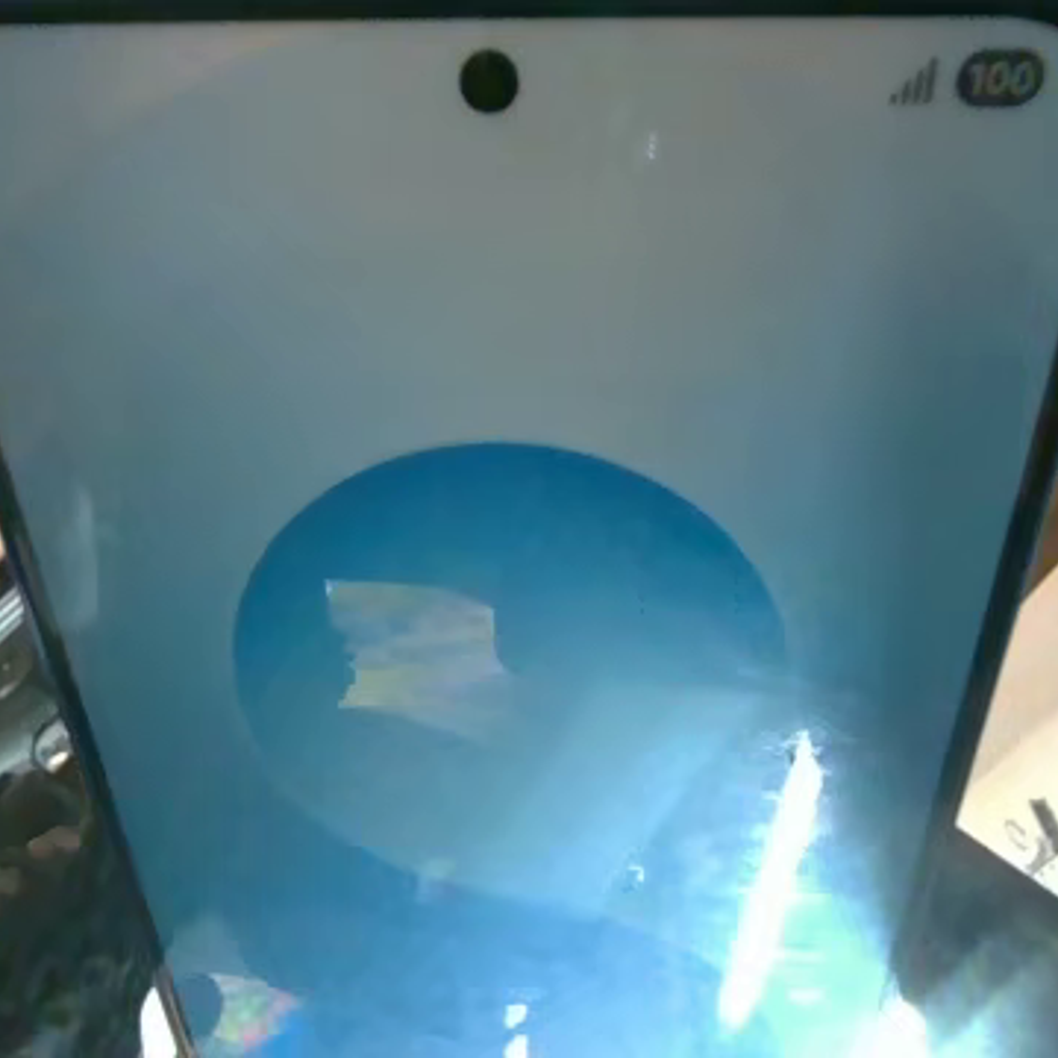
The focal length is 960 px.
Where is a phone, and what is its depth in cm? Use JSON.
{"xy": [521, 333], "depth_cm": 6.2}
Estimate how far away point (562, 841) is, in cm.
8.4
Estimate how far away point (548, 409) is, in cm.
6.4
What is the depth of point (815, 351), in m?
0.06
